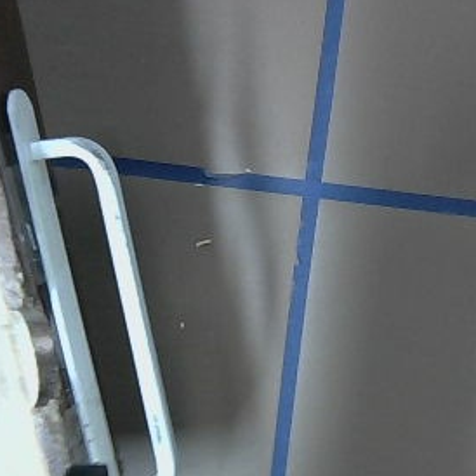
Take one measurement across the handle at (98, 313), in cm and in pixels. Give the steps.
Actual size ≈ 3.6 cm
Edges: (56, 323), (143, 303)
Apparent size = √((143 − 56)² + (323 − 303)²) = 89 px
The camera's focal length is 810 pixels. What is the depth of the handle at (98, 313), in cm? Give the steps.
Distance from the camera = focal length × actual size / apparent size = 810 × 3.6 / 89 = 32.8 cm
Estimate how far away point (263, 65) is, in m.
0.457
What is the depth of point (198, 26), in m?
0.454
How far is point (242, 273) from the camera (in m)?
0.488
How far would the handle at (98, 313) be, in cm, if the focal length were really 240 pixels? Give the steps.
Distance from the camera = focal length × actual size / apparent size = 240 × 3.6 / 89 = 9.7 cm
